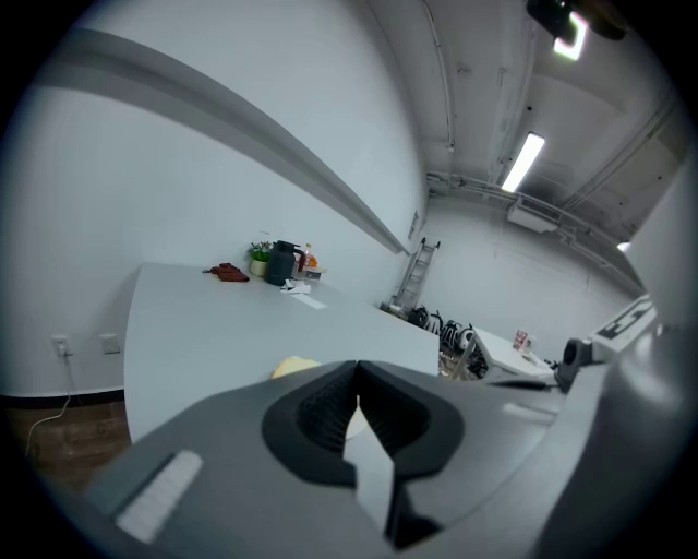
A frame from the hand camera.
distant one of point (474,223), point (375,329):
point (474,223)
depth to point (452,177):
245 cm
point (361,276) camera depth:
205 cm
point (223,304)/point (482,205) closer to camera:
point (223,304)
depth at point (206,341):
26 cm
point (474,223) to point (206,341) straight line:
414 cm
